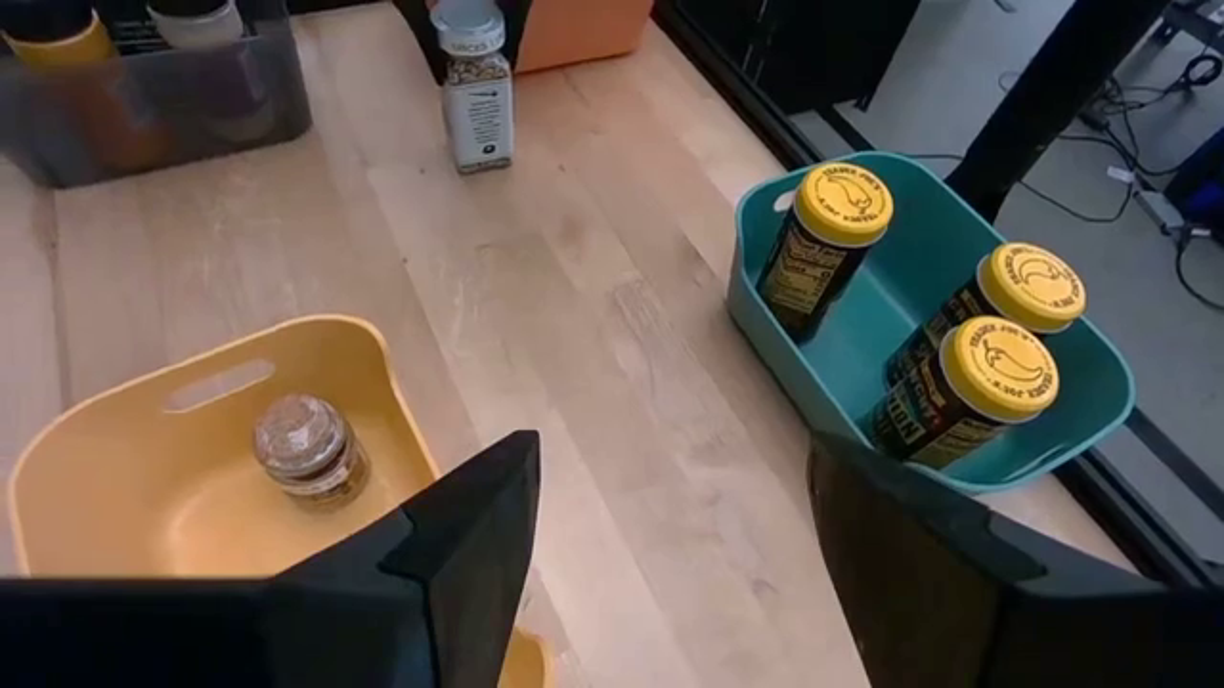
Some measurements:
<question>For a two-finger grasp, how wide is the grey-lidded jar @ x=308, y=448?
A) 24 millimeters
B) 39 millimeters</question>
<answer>B) 39 millimeters</answer>
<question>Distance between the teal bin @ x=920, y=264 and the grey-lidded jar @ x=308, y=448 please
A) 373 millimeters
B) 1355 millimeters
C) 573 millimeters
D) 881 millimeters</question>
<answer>A) 373 millimeters</answer>
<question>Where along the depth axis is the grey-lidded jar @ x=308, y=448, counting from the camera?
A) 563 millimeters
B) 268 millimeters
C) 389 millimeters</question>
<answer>B) 268 millimeters</answer>
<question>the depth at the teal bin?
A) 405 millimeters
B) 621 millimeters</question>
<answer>A) 405 millimeters</answer>
